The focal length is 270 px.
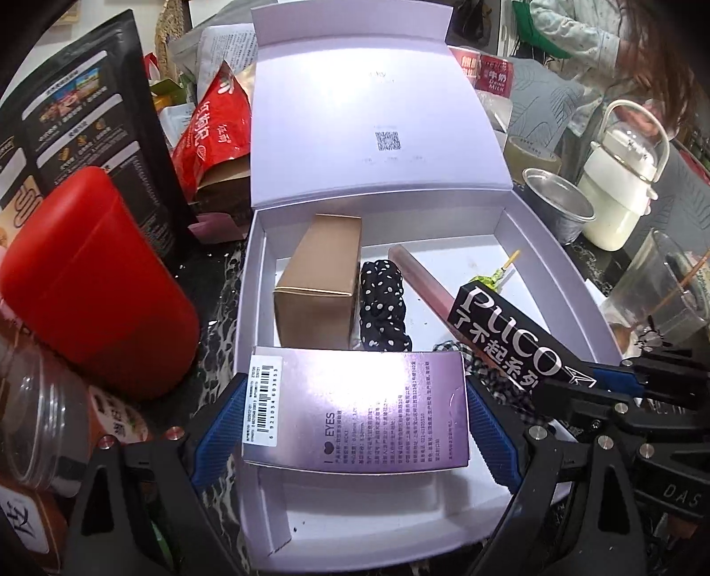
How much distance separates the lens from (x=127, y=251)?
107 millimetres

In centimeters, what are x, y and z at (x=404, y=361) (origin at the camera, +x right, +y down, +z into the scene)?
(2.1, 2.6, 11.2)

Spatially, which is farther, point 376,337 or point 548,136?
point 548,136

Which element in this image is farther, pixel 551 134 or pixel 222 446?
pixel 551 134

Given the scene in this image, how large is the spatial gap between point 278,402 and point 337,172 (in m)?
0.162

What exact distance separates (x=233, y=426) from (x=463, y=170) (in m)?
0.231

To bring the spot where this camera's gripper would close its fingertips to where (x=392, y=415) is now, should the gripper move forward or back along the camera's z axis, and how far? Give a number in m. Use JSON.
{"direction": "back", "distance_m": 0.031}

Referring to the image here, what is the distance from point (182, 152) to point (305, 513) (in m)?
0.319

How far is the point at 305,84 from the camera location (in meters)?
0.188

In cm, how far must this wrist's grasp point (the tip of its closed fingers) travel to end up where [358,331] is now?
3.6

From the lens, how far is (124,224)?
0.104 meters

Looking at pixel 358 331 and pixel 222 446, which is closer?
pixel 222 446

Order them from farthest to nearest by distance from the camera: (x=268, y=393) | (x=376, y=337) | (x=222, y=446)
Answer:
(x=376, y=337) > (x=268, y=393) > (x=222, y=446)

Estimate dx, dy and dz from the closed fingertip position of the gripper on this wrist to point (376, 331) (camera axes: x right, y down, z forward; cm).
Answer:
(1.2, -1.8, 1.3)

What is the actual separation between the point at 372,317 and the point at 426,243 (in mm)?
117

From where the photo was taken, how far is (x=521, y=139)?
1.043 feet

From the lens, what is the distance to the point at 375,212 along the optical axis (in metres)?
0.204

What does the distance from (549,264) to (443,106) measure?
16.8 cm

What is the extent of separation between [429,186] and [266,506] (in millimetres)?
231

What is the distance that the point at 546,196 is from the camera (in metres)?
0.253

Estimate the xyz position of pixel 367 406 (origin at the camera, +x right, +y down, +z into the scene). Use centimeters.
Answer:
(0.6, 4.2, 10.1)

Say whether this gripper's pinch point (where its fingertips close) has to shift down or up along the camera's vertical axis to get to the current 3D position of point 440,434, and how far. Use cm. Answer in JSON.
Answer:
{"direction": "down", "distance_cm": 1.9}

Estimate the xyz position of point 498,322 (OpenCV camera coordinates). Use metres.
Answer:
(0.073, 0.011, 0.122)

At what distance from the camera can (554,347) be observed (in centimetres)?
10.5

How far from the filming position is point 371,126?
0.622 feet

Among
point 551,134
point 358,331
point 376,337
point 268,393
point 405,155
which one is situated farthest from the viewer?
point 551,134

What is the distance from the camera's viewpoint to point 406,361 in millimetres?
112
